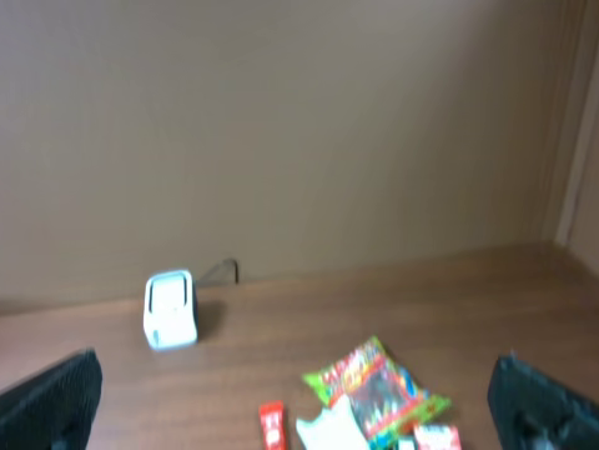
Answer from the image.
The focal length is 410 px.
Of the two, pixel <142, 56> and pixel <258, 189>, the one nearest the camera is pixel <142, 56>.
The depth offset of pixel <24, 259> relative to pixel <5, 25> is 220 mm.
The z-distance from the camera to pixel <522, 179> is 799 mm.
Relative to the camera, pixel <180, 215> sits at a depth of 803 mm.
In camera coordinates, pixel <474, 266> has a depth of 829 mm.
From pixel <24, 259> to pixel <522, 179> it is 1031 mm.
The Euclidean distance from pixel <142, 56> to pixel <180, 215> measures 297 mm.
